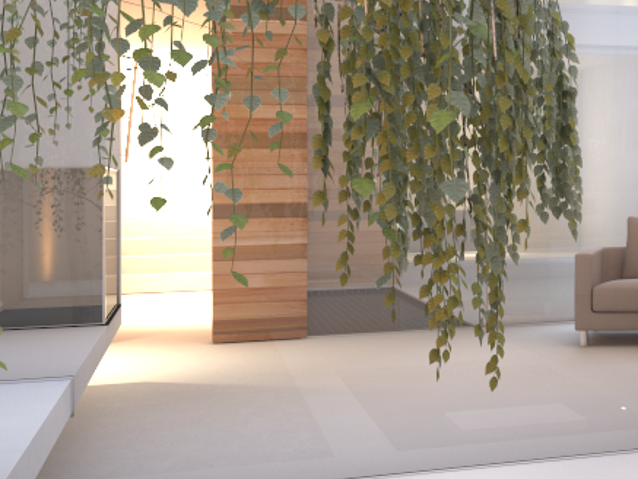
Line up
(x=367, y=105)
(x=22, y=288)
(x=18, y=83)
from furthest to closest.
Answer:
(x=22, y=288) > (x=18, y=83) > (x=367, y=105)

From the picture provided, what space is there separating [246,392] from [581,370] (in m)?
1.08

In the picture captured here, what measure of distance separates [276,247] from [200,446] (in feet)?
2.10

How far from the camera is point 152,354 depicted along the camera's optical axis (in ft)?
13.2

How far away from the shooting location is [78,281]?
4.01m

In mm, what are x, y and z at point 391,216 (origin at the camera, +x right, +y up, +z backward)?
(91, 28, -1583)

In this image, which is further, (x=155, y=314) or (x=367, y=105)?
(x=155, y=314)

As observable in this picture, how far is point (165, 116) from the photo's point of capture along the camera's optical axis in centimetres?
401

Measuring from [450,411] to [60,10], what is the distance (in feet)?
5.60

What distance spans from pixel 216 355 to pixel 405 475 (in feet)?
2.34

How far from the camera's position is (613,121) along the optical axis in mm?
4137

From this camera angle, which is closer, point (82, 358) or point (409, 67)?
point (409, 67)

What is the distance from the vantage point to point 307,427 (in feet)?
13.4

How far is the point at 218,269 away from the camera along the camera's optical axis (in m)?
4.04

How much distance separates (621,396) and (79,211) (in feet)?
5.97

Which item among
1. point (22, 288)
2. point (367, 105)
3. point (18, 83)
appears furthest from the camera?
point (22, 288)

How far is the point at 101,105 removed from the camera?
13.1 ft

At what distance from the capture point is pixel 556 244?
13.6 feet

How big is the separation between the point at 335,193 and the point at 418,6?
2.34 m

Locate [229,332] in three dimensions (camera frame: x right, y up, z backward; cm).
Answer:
(-25, -28, -405)

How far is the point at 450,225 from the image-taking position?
1982 mm

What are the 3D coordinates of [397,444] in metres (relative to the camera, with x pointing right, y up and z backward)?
(0.27, -0.67, -4.11)

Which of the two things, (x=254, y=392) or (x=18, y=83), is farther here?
(x=254, y=392)
